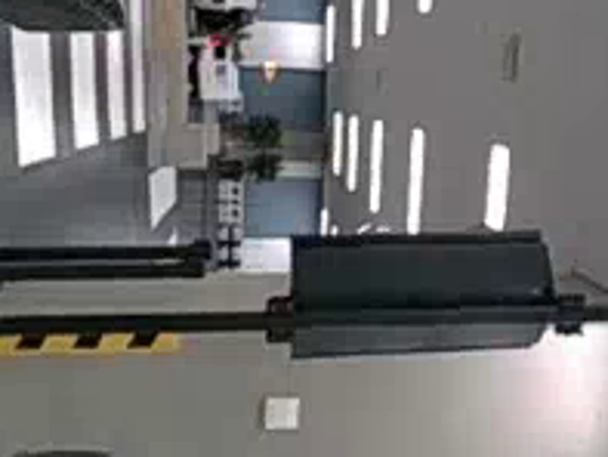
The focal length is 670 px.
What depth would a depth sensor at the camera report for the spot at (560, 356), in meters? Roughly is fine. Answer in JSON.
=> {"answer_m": 2.5}
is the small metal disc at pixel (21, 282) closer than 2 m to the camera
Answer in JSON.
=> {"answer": null}
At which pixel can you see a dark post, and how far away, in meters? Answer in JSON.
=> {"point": [44, 325], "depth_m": 1.6}
